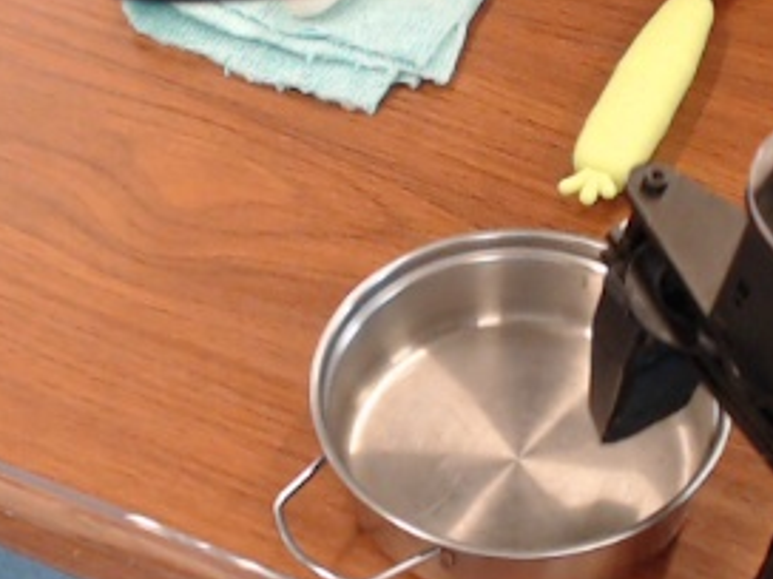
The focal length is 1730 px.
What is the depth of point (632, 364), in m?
0.370
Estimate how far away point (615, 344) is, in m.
0.369
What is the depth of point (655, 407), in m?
0.395
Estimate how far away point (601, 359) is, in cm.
37.8
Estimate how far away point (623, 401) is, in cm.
38.2
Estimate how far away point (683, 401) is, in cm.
40.3
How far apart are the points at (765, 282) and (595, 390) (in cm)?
7.9
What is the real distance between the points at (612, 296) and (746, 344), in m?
0.040
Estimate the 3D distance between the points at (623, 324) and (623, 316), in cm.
0.2
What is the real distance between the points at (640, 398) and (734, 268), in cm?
7.0
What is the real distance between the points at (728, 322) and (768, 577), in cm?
5.6
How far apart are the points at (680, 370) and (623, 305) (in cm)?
3.5
